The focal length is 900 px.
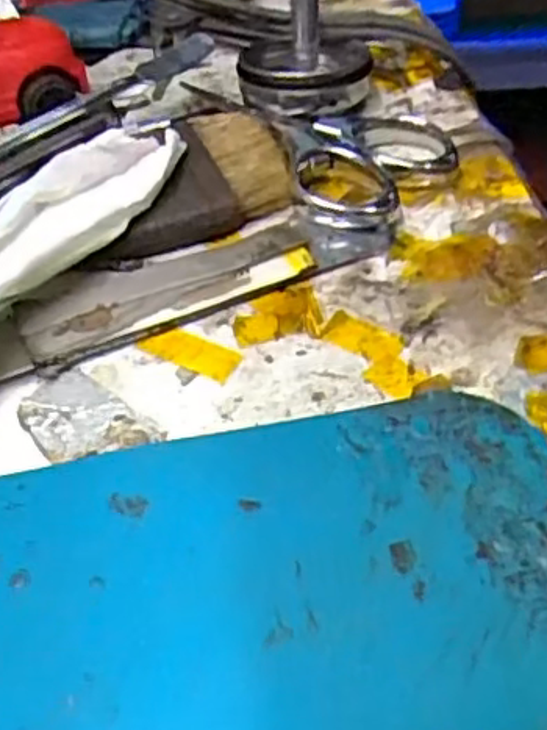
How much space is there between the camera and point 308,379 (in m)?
0.201

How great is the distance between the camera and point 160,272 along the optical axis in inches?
8.87

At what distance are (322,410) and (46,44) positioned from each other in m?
0.154

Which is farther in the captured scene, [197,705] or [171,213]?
[171,213]

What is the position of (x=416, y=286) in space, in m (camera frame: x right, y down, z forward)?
(0.034, -0.019, 0.217)

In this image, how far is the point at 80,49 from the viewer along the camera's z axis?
324mm

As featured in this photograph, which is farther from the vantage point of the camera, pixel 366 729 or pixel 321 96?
pixel 321 96

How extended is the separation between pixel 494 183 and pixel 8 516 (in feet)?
0.507

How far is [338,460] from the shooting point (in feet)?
0.596

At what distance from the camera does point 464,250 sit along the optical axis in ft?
0.738

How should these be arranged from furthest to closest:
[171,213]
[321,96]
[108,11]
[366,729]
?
[108,11] > [321,96] > [171,213] > [366,729]

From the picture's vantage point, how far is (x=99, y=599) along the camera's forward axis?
0.164 m

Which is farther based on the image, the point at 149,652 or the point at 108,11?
the point at 108,11

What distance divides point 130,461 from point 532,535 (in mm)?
80

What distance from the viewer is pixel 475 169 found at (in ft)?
0.825

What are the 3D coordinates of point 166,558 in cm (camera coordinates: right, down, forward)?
(-2.0, 3.7, 16.9)

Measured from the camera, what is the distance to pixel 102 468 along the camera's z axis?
0.185 m

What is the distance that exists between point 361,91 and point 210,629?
177 mm

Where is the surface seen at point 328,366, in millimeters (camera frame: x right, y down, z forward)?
(12, 0, 203)

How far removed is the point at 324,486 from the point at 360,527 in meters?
0.012

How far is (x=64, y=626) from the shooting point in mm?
161

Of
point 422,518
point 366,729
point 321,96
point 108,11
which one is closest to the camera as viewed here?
point 366,729

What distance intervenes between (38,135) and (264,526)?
0.147 m
